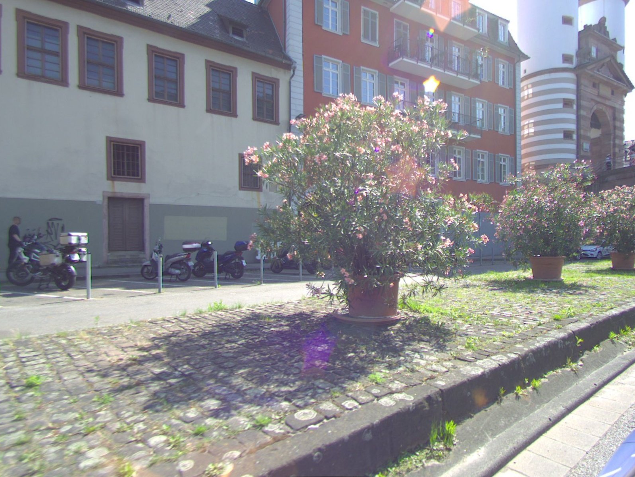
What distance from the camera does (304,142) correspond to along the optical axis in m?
5.00

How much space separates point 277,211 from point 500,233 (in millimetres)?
6997

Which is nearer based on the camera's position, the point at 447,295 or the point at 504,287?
the point at 447,295

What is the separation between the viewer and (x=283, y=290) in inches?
458

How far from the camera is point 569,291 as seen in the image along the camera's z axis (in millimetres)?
7491

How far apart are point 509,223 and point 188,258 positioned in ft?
31.1

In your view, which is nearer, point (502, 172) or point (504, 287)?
point (504, 287)

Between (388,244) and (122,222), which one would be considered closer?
(388,244)

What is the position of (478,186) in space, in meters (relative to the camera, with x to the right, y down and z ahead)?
(11.77, -3.65, 28.31)

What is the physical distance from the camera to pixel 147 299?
32.0ft

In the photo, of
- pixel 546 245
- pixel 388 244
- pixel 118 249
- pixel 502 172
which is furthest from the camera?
pixel 502 172

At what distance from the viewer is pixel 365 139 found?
425 centimetres

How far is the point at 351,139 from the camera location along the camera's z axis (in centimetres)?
441

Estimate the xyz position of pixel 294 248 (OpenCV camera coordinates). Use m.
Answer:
(-0.24, 0.10, 4.20)

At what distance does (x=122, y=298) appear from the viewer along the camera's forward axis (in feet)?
32.3

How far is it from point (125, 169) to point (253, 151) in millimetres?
13999

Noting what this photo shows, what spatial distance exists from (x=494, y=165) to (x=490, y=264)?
30.9 feet

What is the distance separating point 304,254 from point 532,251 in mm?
8636

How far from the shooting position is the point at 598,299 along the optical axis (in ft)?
21.6

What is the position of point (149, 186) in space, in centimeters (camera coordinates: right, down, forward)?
(-704, -211, 1679)

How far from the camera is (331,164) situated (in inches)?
164

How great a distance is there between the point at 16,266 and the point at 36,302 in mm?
2893

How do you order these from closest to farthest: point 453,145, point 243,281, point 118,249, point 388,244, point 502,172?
point 388,244
point 453,145
point 243,281
point 118,249
point 502,172
